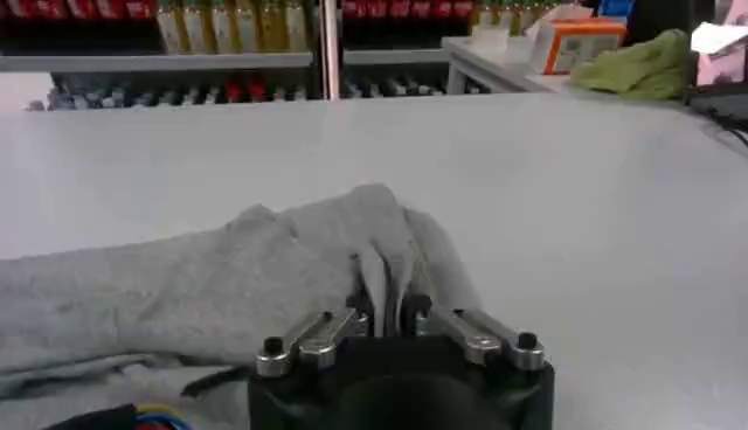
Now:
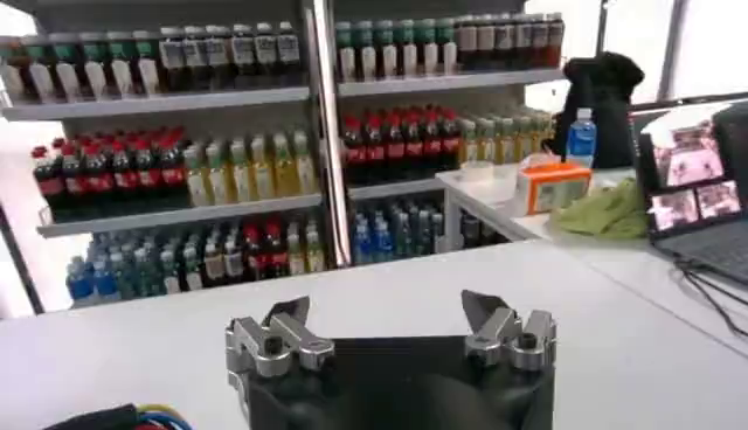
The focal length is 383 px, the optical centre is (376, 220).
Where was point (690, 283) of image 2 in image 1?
[728, 136]
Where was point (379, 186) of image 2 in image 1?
[378, 50]
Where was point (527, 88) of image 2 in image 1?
out of view
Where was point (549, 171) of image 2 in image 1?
[578, 23]
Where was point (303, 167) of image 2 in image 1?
[292, 18]
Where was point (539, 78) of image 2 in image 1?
out of view
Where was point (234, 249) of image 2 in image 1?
hidden
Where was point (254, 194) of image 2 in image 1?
[236, 45]
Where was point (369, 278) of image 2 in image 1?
[356, 113]
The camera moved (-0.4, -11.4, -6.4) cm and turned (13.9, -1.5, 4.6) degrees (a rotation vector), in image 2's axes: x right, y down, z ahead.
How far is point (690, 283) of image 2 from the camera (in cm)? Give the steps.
In image 1: (728, 136)
Lens distortion: small
Without the rotation = (728, 136) rotated by (-13.9, 1.5, -4.6) degrees = (731, 201)
Disparity in y = 201 - 283 = -82 px
Pixels from centre = 201 - 220 = -19 px
Depth = (focal length * move down - pixels from centre * move ahead) / disparity = (383 * (-11.4) - (-19) * (-6.4)) / (-82) = (-4366.2 - 121.6) / (-82) = -4487.8 / (-82) = 54.7 cm
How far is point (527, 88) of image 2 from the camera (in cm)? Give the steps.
In image 1: out of view, so can't triangulate
Depth ~ 180.0 cm
